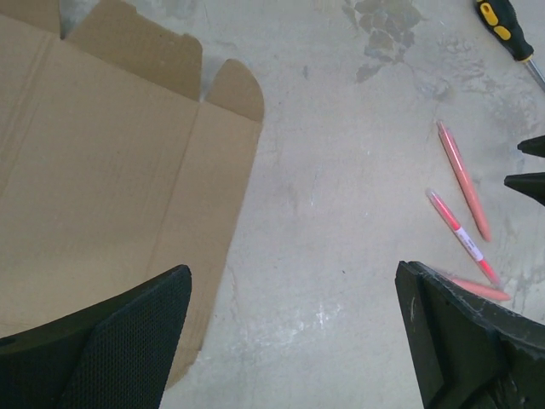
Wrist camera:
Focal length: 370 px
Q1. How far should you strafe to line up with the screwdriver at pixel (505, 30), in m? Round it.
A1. Right 0.22 m

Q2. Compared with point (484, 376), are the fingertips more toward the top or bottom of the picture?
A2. Top

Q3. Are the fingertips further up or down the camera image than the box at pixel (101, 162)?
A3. Down

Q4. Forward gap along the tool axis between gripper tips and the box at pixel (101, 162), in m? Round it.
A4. 0.10 m

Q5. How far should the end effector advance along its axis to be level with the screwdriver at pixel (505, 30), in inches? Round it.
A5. 14 in

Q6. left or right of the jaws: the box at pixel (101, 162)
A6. Left

